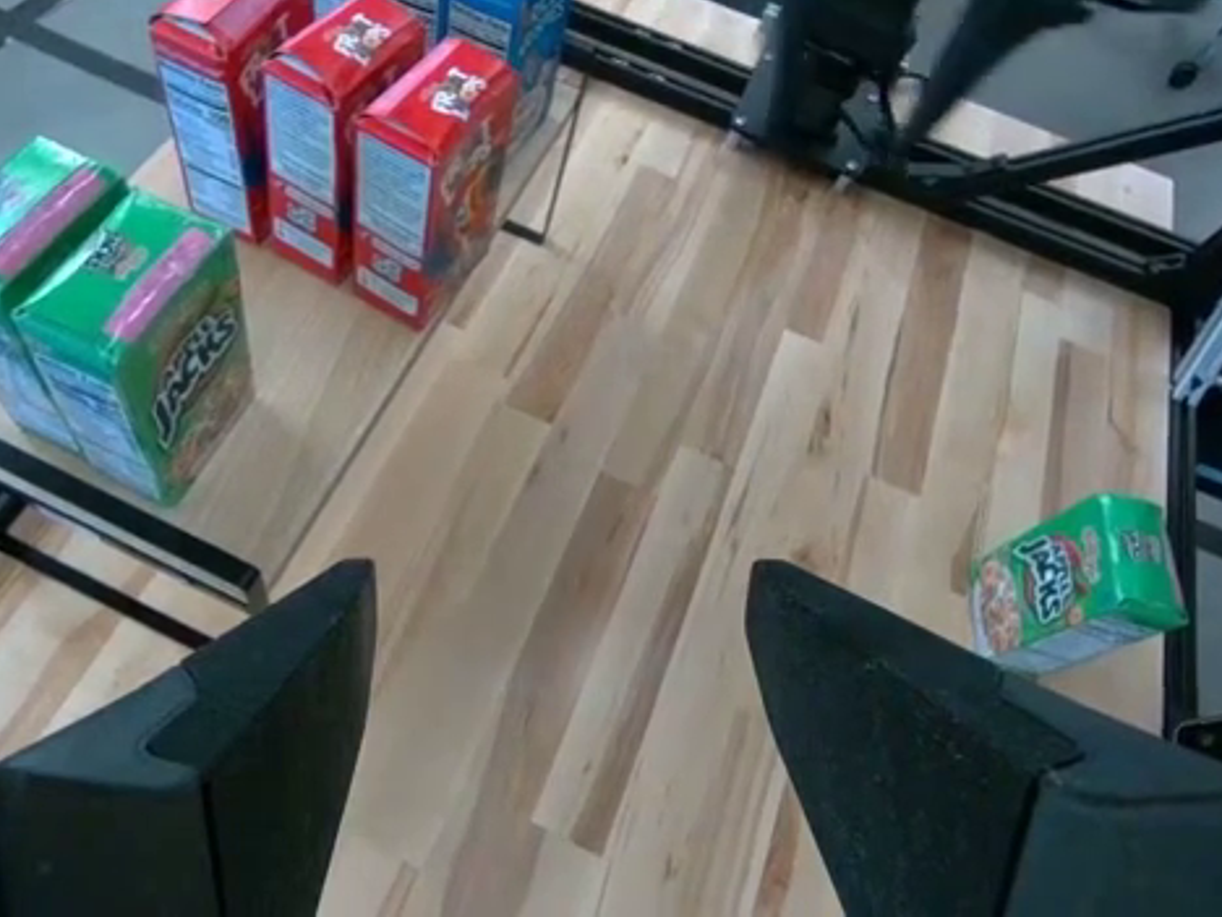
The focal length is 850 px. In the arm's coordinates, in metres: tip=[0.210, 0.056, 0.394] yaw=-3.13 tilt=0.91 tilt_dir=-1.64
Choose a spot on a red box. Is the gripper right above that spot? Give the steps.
Red box: at (353, 50)
Spot straight below the gripper: (437, 887)
Offset right in the picture ≈ -0.061 m
Offset up in the picture ≈ 0.298 m
Picture right, in the arm's axes = (cos(yaw), sin(yaw)) = (cos(-3.13), sin(-3.13)) = (-1.000, -0.012)
Picture up, in the arm's axes = (-sin(yaw), cos(yaw)) = (0.012, -1.000)
Move = offset right * picture right + offset up * picture up = -0.061 * (-1.000, -0.012) + 0.298 * (0.012, -1.000) = (0.065, -0.297) m
New position = tip + move = (0.210, 0.056) + (0.065, -0.297) = (0.275, -0.241) m
Length of the move = sqrt(0.065^2 + (-0.297)^2) = 0.304 m
Lined up (within 0.02 m)? 0.304 >= 0.02, so no
